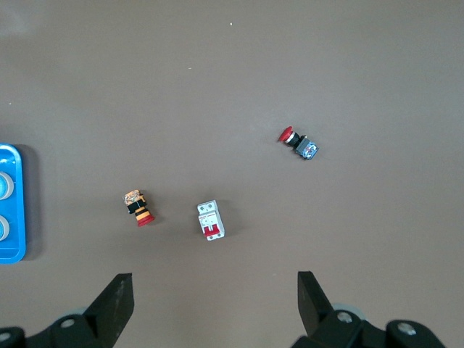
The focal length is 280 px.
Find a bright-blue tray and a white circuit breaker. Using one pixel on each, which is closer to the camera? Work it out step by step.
Bright-blue tray: pixel (11, 206), depth ≈ 62.7 cm
White circuit breaker: pixel (210, 217), depth ≈ 56.4 cm
Compare the depths: 56.4 < 62.7
Answer: white circuit breaker
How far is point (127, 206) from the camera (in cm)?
59.8
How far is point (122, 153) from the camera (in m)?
0.619
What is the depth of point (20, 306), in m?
0.649
